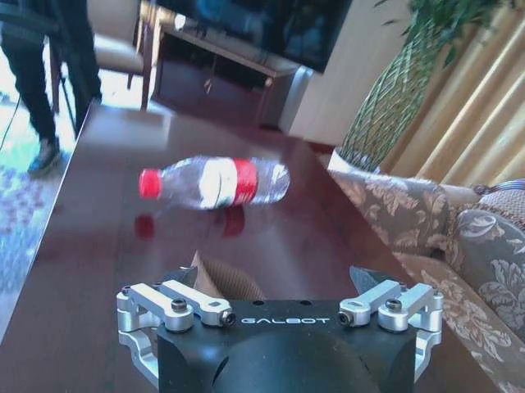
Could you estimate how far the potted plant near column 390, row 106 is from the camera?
About 1.84 meters.
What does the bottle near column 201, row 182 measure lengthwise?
0.21 meters.
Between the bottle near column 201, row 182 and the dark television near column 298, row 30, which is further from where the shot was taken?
It would be the dark television.
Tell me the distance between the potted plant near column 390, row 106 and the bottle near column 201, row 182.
I'd say 1.75 meters.
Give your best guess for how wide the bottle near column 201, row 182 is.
Around 0.07 meters across.
